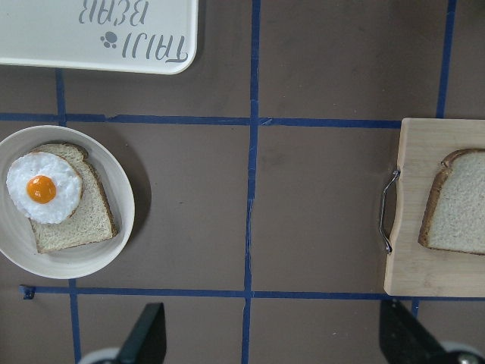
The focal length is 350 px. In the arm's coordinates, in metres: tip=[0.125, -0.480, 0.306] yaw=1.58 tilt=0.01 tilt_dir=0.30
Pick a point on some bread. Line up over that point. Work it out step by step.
Bread: at (453, 219)
Going straight down, the gripper lands at: (252, 197)
Gap right in the image ≈ 0.255 m
Gap up in the image ≈ -0.031 m
Image right, in the arm's axes = (cos(yaw), sin(yaw)) = (cos(1.58), sin(1.58)) = (-0.009, 1.000)
Image up, in the arm's axes = (-sin(yaw), cos(yaw)) = (-1.000, -0.009)
Move = gap right × image right + gap up × image up = 0.255 × (-0.009, 1.000) + (-0.031) × (-1.000, -0.009) = (0.029, 0.255) m
Goal = tip + move = (0.125, -0.480) + (0.029, 0.255) = (0.154, -0.225) m
Length of the move = √(0.029² + 0.255²) = 0.257 m
Lined up to begin with (within 0.02 m)? 0.257 ≥ 0.02, so no
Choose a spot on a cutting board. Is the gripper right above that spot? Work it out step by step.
Cutting board: at (418, 271)
Going straight down, the gripper lands at: (252, 197)
Gap right in the image ≈ 0.220 m
Gap up in the image ≈ -0.105 m
Image right, in the arm's axes = (cos(yaw), sin(yaw)) = (cos(1.58), sin(1.58)) = (-0.009, 1.000)
Image up, in the arm's axes = (-sin(yaw), cos(yaw)) = (-1.000, -0.009)
Move = gap right × image right + gap up × image up = 0.220 × (-0.009, 1.000) + (-0.105) × (-1.000, -0.009) = (0.103, 0.221) m
Goal = tip + move = (0.125, -0.480) + (0.103, 0.221) = (0.228, -0.259) m
Length of the move = √(0.103² + 0.221²) = 0.244 m
Lined up (within 0.02 m)? 0.244 ≥ 0.02, so no
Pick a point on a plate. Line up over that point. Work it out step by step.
Plate: at (81, 261)
Going straight down, the gripper lands at: (252, 197)
Gap right in the image ≈ -0.230 m
Gap up in the image ≈ -0.079 m
Image right, in the arm's axes = (cos(yaw), sin(yaw)) = (cos(1.58), sin(1.58)) = (-0.009, 1.000)
Image up, in the arm's axes = (-sin(yaw), cos(yaw)) = (-1.000, -0.009)
Move = gap right × image right + gap up × image up = -0.230 × (-0.009, 1.000) + (-0.079) × (-1.000, -0.009) = (0.081, -0.229) m
Goal = tip + move = (0.125, -0.480) + (0.081, -0.229) = (0.206, -0.709) m
Length of the move = √(0.081² + (-0.229)²) = 0.243 m
Lined up to begin with (within 0.02 m)? 0.243 ≥ 0.02, so no
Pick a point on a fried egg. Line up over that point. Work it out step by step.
Fried egg: at (44, 186)
Going straight down, the gripper lands at: (252, 197)
Gap right in the image ≈ -0.256 m
Gap up in the image ≈ 0.025 m
Image right, in the arm's axes = (cos(yaw), sin(yaw)) = (cos(1.58), sin(1.58)) = (-0.009, 1.000)
Image up, in the arm's axes = (-sin(yaw), cos(yaw)) = (-1.000, -0.009)
Move = gap right × image right + gap up × image up = -0.256 × (-0.009, 1.000) + 0.025 × (-1.000, -0.009) = (-0.023, -0.256) m
Goal = tip + move = (0.125, -0.480) + (-0.023, -0.256) = (0.102, -0.736) m
Length of the move = √((-0.023)² + (-0.256)²) = 0.257 m
Lined up to begin with (within 0.02 m)? 0.257 ≥ 0.02, so no
